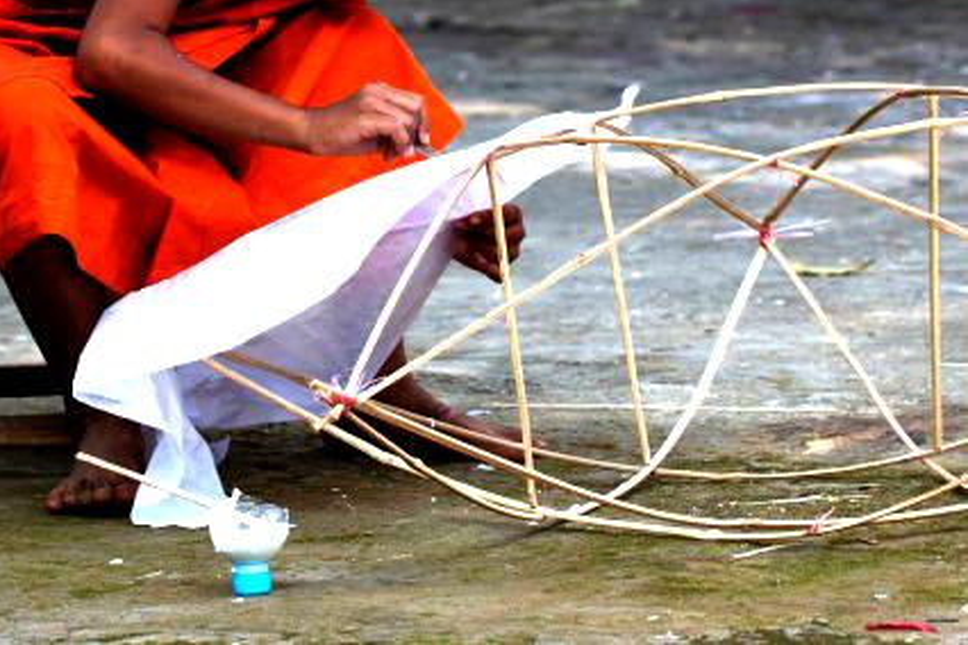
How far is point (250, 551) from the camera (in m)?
5.531
